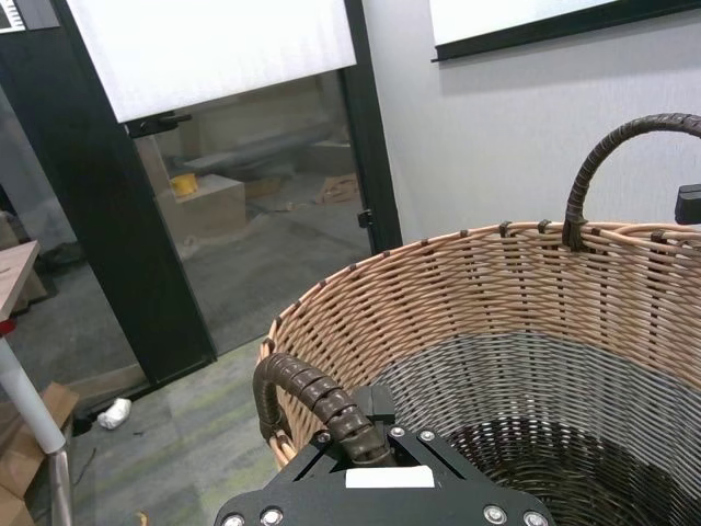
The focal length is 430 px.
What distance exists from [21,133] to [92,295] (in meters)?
0.564

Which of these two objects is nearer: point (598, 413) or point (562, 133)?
point (598, 413)

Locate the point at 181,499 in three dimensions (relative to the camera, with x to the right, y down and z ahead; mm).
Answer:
(-467, 658, 1211)

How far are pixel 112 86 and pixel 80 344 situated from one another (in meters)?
0.907

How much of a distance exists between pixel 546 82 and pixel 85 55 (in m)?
1.397

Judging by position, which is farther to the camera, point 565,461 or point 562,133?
point 562,133

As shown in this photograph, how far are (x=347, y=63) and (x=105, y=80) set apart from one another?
90.7cm

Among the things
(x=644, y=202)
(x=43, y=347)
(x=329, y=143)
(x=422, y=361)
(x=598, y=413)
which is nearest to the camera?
(x=598, y=413)

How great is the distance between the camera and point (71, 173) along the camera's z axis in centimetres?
138.9

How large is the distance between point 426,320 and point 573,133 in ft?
3.701

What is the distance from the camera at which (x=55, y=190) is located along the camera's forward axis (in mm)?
1379

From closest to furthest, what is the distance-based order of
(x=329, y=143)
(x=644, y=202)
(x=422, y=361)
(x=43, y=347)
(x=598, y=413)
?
1. (x=598, y=413)
2. (x=422, y=361)
3. (x=644, y=202)
4. (x=43, y=347)
5. (x=329, y=143)

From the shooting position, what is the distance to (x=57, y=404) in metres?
1.388

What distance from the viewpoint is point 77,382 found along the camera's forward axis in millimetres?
1572

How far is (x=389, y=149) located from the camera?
6.400 feet

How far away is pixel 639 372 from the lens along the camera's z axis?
0.250 meters

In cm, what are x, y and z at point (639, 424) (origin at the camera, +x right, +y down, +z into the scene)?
(17.5, 9.4, 25.4)

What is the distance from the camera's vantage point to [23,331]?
1448 millimetres

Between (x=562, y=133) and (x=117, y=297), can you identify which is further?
(x=117, y=297)

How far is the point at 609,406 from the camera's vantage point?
27.6 centimetres

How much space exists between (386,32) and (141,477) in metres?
1.801

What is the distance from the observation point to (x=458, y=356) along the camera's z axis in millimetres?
358

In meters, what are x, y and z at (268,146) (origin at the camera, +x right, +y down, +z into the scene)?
(-0.308, -0.488, 1.729)
